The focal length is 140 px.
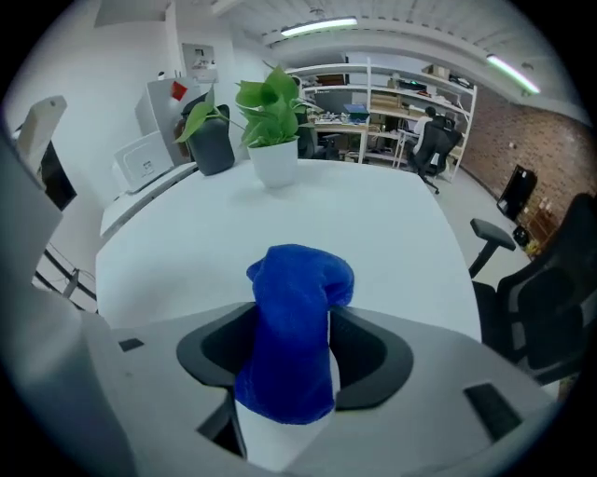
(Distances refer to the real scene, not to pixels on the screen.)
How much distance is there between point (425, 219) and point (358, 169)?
8.17 inches

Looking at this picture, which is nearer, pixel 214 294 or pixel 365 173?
pixel 214 294

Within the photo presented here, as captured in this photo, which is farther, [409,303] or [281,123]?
[281,123]

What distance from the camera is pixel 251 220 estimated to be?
8.19 inches

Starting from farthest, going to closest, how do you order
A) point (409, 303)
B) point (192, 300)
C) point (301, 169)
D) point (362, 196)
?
point (301, 169), point (362, 196), point (192, 300), point (409, 303)

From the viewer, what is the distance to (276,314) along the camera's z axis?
80mm

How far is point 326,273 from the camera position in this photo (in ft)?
0.32

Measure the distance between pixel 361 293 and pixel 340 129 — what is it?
2.11 metres

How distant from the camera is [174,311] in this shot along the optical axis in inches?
4.41

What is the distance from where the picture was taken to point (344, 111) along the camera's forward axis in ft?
5.75

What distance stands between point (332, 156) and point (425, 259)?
1.66 metres

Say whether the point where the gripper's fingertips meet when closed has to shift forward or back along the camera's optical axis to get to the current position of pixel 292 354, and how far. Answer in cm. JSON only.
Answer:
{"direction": "back", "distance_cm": 3.8}

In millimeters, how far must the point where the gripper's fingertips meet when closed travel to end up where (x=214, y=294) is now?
79

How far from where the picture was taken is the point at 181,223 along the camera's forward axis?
0.23 meters

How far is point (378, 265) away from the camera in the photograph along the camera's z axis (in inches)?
5.19

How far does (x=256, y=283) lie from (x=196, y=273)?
10.5 centimetres

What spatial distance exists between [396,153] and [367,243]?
3024 millimetres

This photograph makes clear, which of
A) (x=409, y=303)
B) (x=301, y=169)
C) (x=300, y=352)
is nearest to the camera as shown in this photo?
(x=300, y=352)

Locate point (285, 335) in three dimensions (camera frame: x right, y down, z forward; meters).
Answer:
(-0.006, 0.058, 0.072)

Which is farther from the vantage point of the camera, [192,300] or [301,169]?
[301,169]

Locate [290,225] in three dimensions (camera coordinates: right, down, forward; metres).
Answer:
(-0.007, -0.014, 0.190)

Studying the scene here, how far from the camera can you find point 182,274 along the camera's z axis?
14.6cm

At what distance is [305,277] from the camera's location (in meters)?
0.09

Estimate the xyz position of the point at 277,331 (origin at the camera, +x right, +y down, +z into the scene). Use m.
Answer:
(-0.011, 0.057, 0.075)

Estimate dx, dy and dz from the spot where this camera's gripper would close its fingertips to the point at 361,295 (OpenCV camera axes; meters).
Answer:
(0.066, 0.000, 0.007)

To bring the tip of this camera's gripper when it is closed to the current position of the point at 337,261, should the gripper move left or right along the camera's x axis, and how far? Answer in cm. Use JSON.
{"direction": "right", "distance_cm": 3.8}

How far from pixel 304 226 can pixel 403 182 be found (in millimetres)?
265
